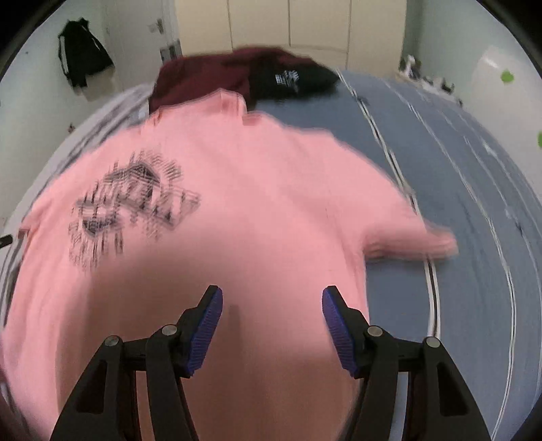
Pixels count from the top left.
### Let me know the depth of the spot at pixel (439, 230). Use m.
Approx. 0.196 m.

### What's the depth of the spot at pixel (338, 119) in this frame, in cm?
Approx. 34.0 cm.

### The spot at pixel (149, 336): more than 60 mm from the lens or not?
Yes.

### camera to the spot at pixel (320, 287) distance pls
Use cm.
Approx. 16.5 cm.

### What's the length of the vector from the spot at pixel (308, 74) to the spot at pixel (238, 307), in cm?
Approx. 46.5 cm.

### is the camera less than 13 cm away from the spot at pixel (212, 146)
No.

